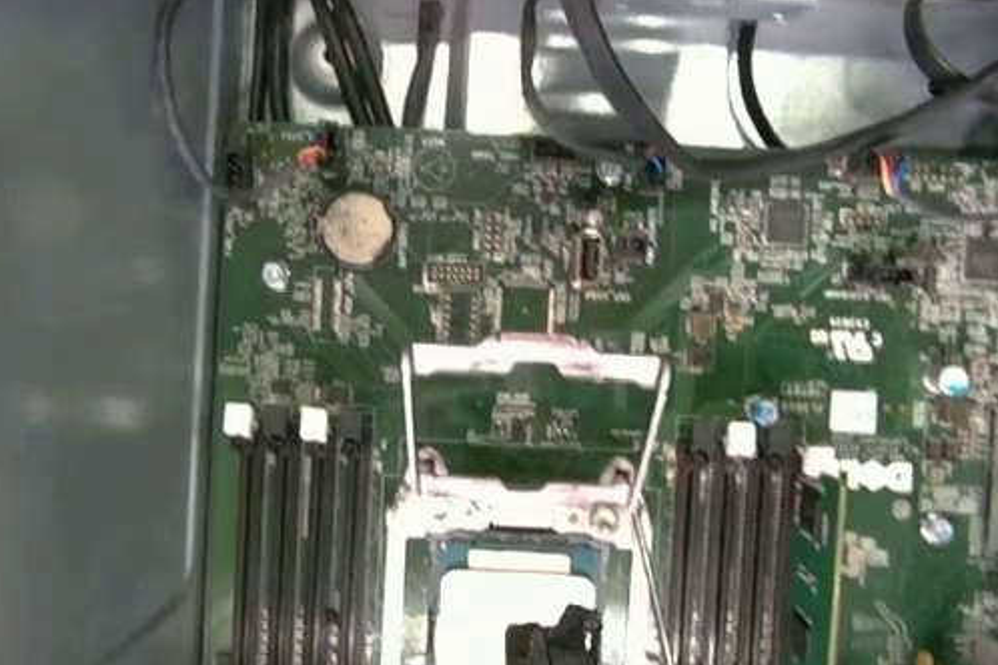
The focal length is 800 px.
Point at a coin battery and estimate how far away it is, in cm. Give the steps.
Pixel: (359, 229)
Edges: (331, 201), (385, 255)
Apparent span = sqrt((385 - 331)^2 + (255 - 201)^2) = 76 px
Physical span: about 2.2 cm
Distance from the camera = focal length * physical span / apparent span = 800 * 2.2 / 76 = 23.2 cm
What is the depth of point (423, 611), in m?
0.229
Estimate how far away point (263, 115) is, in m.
0.242
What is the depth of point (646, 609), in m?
0.228
